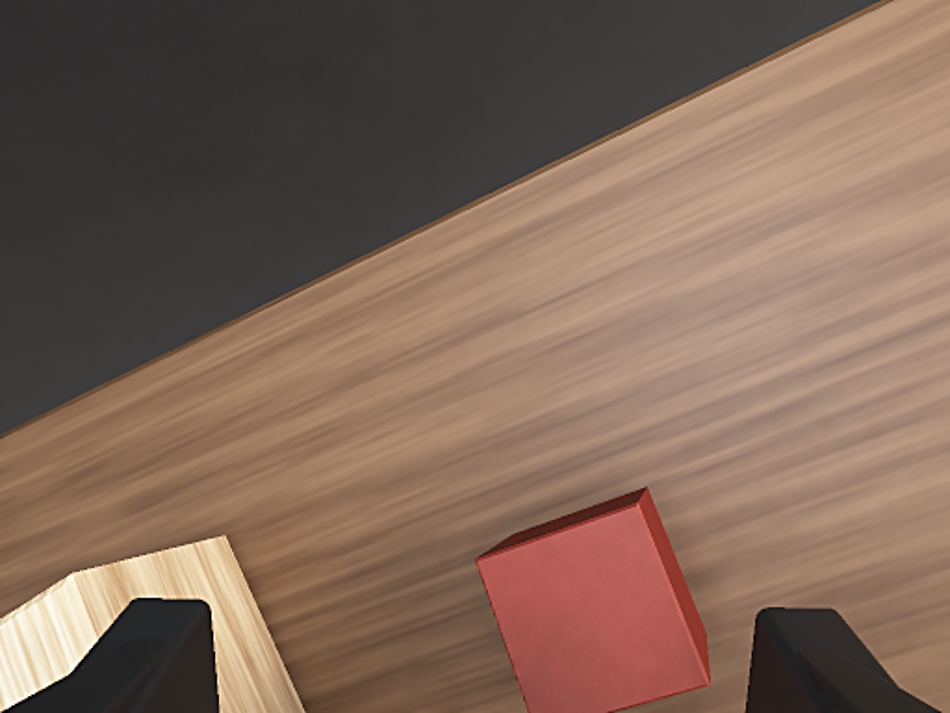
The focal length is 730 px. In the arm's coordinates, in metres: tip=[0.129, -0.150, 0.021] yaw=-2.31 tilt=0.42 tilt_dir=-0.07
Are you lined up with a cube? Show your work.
Cube: at (596, 609)
Where the gripper would land: (533, 609)
Error right in the picture ≈ 0.010 m
Error up in the picture ≈ 0.001 m
Picture right, in the arm's axes = (cos(yaw), sin(yaw)) = (cos(-2.31), sin(-2.31)) = (-0.674, -0.739)
Picture up, in the arm's axes = (-sin(yaw), cos(yaw)) = (0.739, -0.674)
Move = error right · picture right + error up · picture up = 0.010 · (-0.674, -0.739) + 0.001 · (0.739, -0.674) = (-0.006, -0.008) m
Goal = tip + move = (0.129, -0.150) + (-0.006, -0.008) = (0.123, -0.158) m
Length of the move = √((-0.006)² + (-0.008)²) = 0.010 m
Lined up (within 0.02 m)? 0.010 < 0.02, so yes
